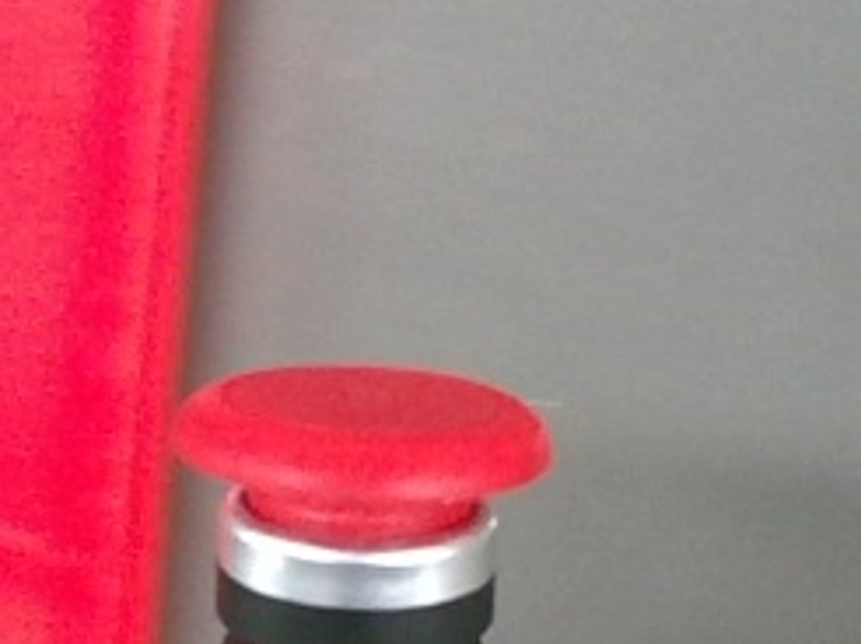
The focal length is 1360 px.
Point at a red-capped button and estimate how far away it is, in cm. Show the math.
Location: (355, 456)
Opposite edges: (187, 458), (547, 458)
Size in pixels = 547 - 187 = 360 px
True size ≈ 3.7 cm
Distance = focal length · true size / size in pixels = 1360 · 3.7 / 360 = 14.0 cm
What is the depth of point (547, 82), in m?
0.400
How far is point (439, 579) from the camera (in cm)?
13.2
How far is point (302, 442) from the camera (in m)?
0.135
